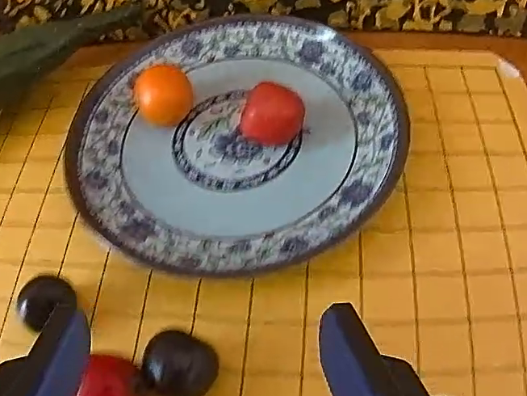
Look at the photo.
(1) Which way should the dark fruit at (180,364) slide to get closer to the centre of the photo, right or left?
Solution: right
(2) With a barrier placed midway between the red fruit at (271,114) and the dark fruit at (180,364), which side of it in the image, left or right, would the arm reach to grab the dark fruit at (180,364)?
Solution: left
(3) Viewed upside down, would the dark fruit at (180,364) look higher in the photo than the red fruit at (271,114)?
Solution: yes
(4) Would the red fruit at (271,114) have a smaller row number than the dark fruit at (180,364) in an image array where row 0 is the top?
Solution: yes
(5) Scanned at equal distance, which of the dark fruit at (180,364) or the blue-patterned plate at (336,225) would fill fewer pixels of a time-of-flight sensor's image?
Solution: the dark fruit
